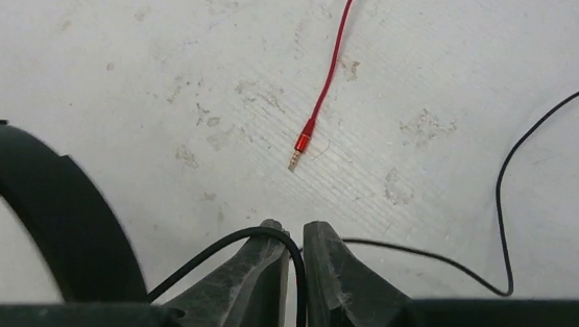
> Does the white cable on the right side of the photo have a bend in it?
It does bend, but it's black, not white
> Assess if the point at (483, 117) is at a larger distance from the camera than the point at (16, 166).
Yes.
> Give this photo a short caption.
Gripper above a cable on a scuffed surface
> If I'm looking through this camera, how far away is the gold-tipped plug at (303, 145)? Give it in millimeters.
Approximately 316 mm.
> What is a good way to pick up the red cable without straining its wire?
Grip the plug's rigid body
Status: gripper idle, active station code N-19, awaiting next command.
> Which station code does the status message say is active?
N-19
